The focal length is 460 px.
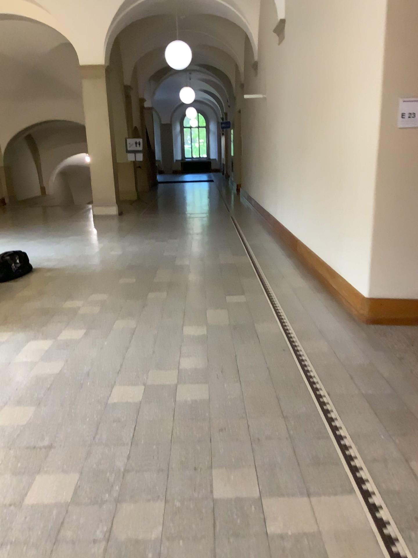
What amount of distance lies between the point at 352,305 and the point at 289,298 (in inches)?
24.4

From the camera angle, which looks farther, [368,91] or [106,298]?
[106,298]

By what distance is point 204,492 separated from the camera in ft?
6.44

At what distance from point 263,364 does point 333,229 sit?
188 cm

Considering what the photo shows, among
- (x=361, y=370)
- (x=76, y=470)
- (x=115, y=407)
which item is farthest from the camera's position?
(x=361, y=370)

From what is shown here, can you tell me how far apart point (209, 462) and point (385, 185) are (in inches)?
97.2

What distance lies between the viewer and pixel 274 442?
230 cm

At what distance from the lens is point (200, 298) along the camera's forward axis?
4.51 m

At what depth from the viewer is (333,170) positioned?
4.36 metres

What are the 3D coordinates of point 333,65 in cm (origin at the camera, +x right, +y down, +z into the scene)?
(115, -190, 423)

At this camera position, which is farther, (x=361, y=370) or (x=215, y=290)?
(x=215, y=290)

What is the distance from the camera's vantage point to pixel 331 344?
3430 mm

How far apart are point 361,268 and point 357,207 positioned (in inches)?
20.6

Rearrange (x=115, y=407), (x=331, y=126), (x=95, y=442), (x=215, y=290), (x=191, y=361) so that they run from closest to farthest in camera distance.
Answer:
(x=95, y=442)
(x=115, y=407)
(x=191, y=361)
(x=331, y=126)
(x=215, y=290)

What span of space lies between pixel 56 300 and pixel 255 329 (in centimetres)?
204

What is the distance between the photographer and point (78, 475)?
209 cm

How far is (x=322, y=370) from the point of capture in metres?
3.03

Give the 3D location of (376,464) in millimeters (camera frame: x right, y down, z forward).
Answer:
(771, 874, 2111)

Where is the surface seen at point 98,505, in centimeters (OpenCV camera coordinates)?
(-45, 96, 190)

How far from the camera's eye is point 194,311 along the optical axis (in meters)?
4.18

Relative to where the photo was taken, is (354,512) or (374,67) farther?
(374,67)

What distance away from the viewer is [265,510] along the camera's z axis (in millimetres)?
1858

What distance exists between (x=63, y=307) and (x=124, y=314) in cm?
64
